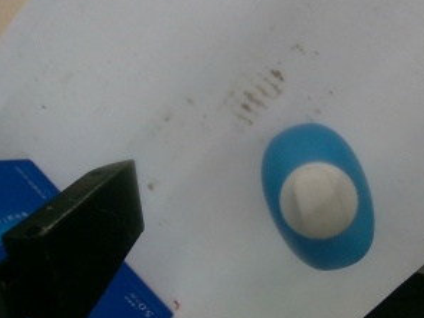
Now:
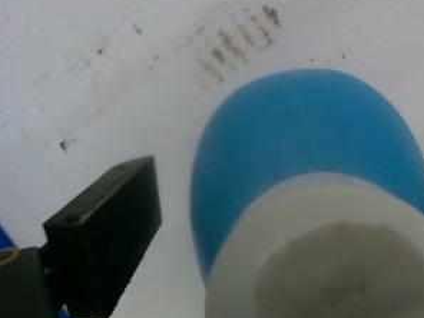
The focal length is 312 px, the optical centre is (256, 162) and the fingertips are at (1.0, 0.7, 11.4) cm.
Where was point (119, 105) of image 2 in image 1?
[184, 152]
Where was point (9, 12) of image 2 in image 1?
[106, 105]
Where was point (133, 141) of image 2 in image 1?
[198, 175]
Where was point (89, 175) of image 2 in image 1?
[170, 205]
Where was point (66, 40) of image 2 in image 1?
[144, 116]
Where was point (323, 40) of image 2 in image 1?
[314, 84]
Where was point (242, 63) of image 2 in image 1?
[263, 109]
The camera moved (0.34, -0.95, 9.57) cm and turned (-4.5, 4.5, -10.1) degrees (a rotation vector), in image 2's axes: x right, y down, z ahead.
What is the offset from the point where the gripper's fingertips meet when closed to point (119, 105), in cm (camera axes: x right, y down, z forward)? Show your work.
Same point in image 1: (184, 152)
Lens distortion: small
With the camera's turn undone = (184, 152) rotated by (4.5, -4.5, 10.1) degrees = (162, 112)
Disparity in x = 162 - 119 = 43 px
Pixels from centre = 162 - 256 = -94 px
Depth = (focal length * move right - pixels from centre * move ahead) / disparity = (312 * 0.34 - (-94) * 9.57) / 43 = (106.08 - (-899.58)) / 43 = 1005.66 / 43 = 23.4 cm
Right of the camera = (x - centre x) * depth / focal length = (119 - 256) * 23.4 / 312 = -10.3 cm
Down from the camera = (y - centre y) * depth / focal length = (105 - 162) * 23.4 / 312 = -4.3 cm
From the fingertips = (right, down, depth) - fingertips = (-10.3, -4.3, 23.4) - (1.0, 0.7, 11.4) = (-11.3, -5.0, 12.0) cm
Would the fingertips close on that exact spot? no
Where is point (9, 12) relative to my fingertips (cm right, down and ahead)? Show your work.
Same point in image 1: (106, 105)
Lens distortion: small
With the camera's turn undone = (106, 105) rotated by (4.5, -4.5, 10.1) degrees = (87, 47)
Disparity in x = 87 - 9 = 78 px
Pixels from centre = 87 - 256 = -169 px
Depth = (focal length * move right - pixels from centre * move ahead) / disparity = (312 * 0.34 - (-169) * 9.57) / 78 = (106.08 - (-1617.33)) / 78 = 1723.41 / 78 = 22.1 cm
Right of the camera ≈ -17.7 cm
Down from the camera ≈ -10.8 cm
From the fingertips = (right, down, depth) - fingertips = (-17.7, -10.8, 22.1) - (1.0, 0.7, 11.4) = (-18.7, -11.5, 10.7) cm
Would the fingertips close on that exact spot? no
